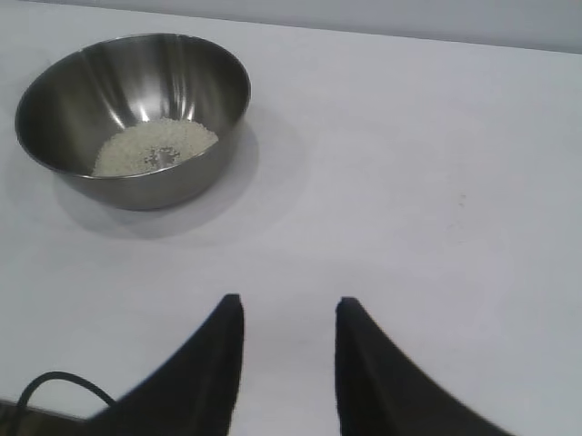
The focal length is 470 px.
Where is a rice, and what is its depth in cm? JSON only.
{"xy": [155, 147], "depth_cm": 48.9}
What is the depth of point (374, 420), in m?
0.080
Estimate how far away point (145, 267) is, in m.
0.396
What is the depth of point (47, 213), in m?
0.439
